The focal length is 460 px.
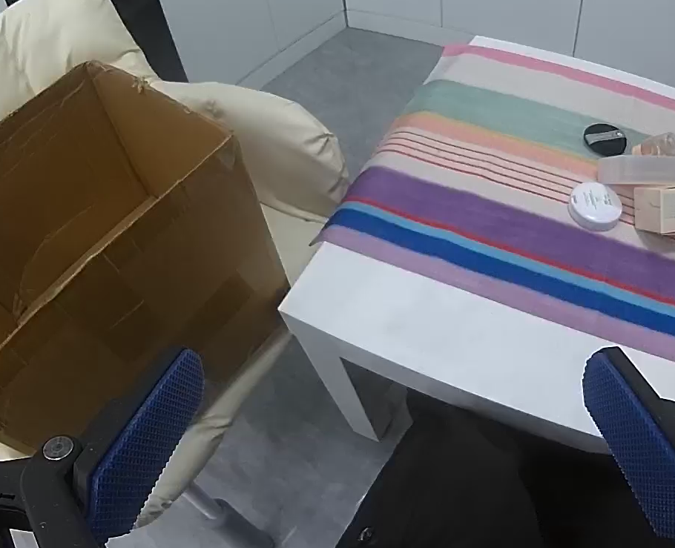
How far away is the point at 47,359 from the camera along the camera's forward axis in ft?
0.788

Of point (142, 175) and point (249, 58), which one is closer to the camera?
point (142, 175)

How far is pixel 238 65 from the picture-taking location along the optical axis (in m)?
1.318

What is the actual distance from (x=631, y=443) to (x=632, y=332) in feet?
1.046

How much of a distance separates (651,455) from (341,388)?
488mm

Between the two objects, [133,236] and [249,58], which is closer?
[133,236]

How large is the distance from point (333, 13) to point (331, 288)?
1499mm

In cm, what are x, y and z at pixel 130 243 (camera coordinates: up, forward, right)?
(1.5, 25.5, -12.6)

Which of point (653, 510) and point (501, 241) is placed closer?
point (653, 510)

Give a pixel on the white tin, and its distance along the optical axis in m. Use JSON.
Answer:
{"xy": [596, 205], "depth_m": 0.392}

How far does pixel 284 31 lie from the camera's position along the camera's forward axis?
1393 mm

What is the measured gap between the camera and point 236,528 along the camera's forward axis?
1.939ft

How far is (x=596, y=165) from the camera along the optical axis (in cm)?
44.0

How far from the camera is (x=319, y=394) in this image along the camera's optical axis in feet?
2.736

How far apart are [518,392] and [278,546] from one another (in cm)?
57.8

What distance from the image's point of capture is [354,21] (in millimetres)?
1586

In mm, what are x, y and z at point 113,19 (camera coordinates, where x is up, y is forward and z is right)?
(361, 541, -348)

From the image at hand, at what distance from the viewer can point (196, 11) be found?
1.087 metres
